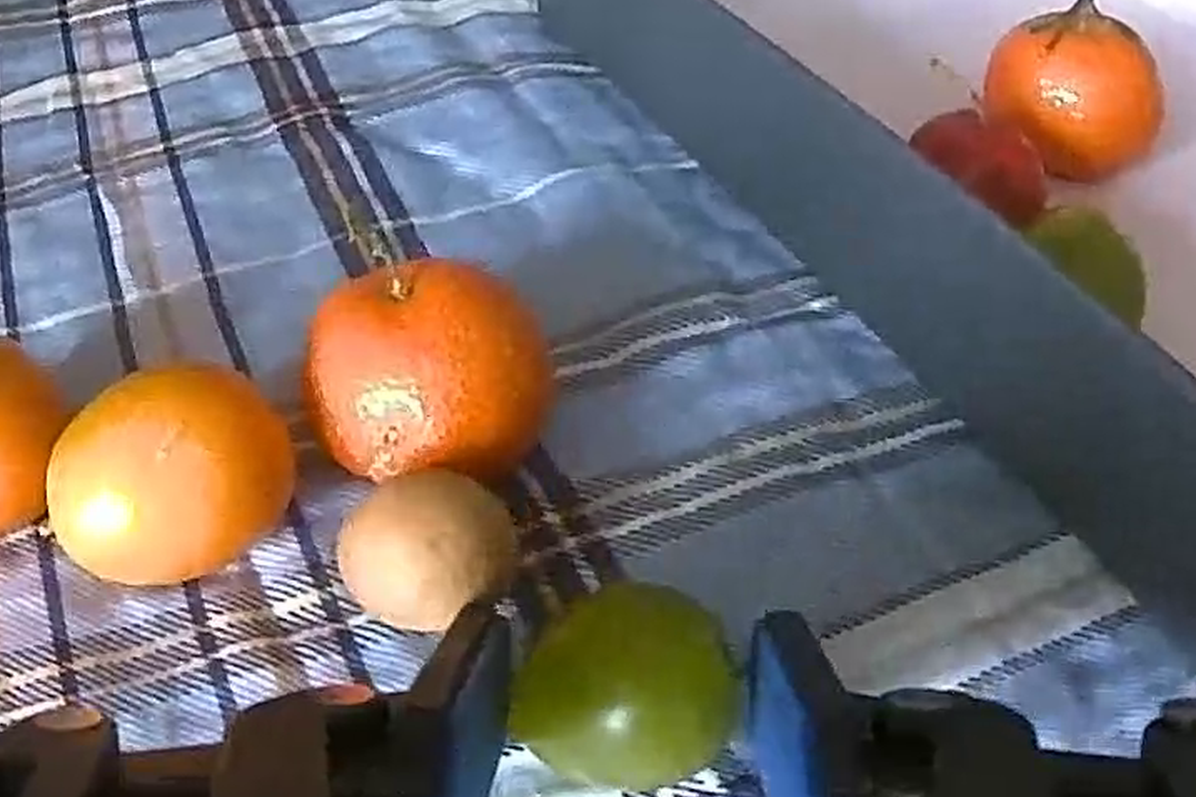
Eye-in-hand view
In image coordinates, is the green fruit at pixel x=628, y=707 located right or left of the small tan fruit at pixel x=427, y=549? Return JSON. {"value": "right"}
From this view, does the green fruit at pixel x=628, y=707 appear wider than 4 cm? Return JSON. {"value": false}
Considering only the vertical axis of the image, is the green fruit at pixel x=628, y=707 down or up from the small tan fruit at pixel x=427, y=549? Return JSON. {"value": "down"}
